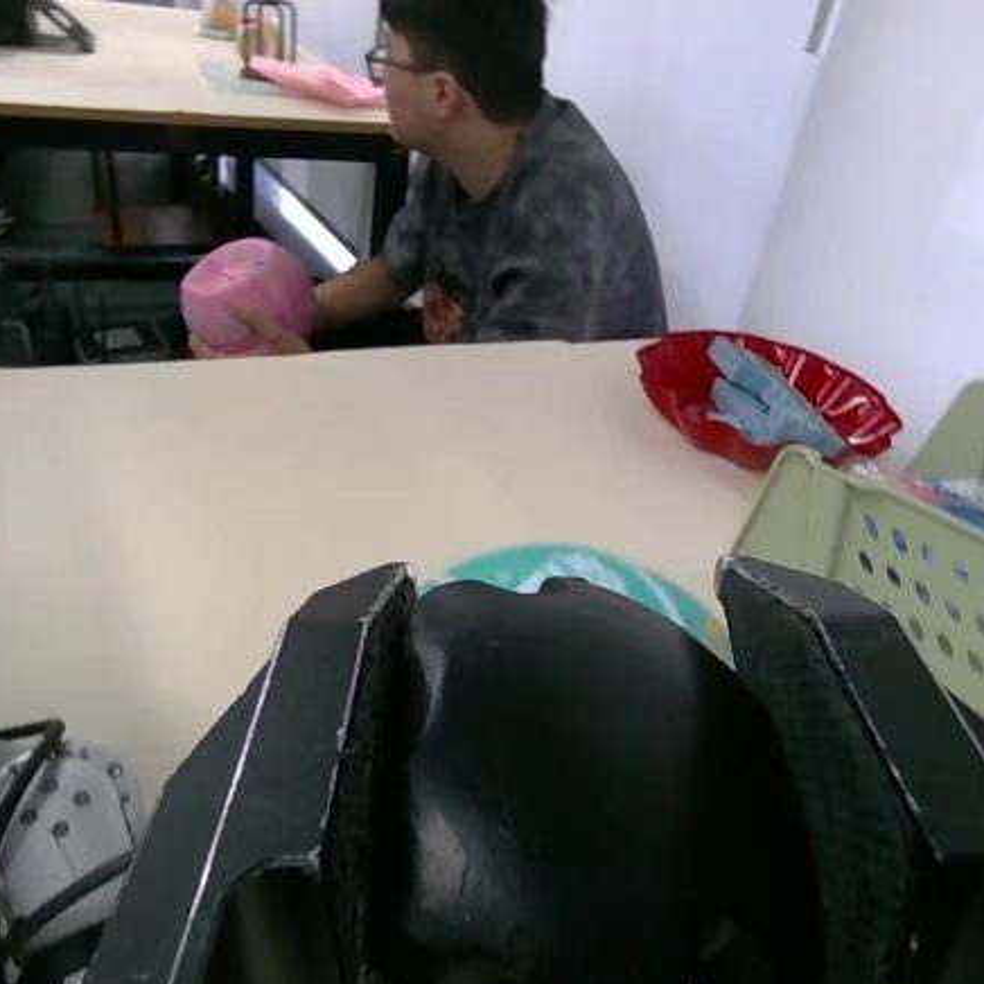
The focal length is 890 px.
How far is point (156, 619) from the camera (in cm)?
50.2
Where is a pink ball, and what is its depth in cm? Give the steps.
Location: (247, 271)
Edge pixels: (183, 312), (309, 279)
Size in pixels = sqrt((309 - 183)**2 + (312 - 279)**2) = 130 px
Actual size ~ 17.4 cm
Distance = focal length * actual size / size in pixels = 890 * 17.4 / 130 = 119.1 cm
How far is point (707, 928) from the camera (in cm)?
6.7
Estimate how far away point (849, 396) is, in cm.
80.3
